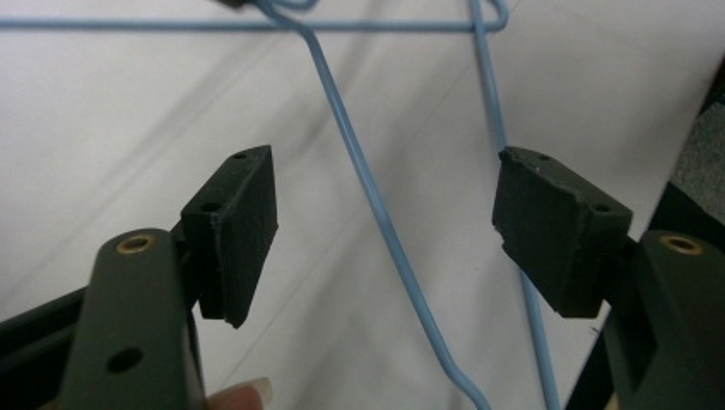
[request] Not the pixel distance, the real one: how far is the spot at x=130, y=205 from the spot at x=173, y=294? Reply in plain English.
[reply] The spot at x=130, y=205 and the spot at x=173, y=294 are 12.4 cm apart.
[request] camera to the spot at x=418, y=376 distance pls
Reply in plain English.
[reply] The spot at x=418, y=376 appears at a camera distance of 14.0 cm.
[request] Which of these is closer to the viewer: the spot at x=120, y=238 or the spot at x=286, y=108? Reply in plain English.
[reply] For the spot at x=120, y=238 versus the spot at x=286, y=108, closer to the camera is the spot at x=120, y=238.
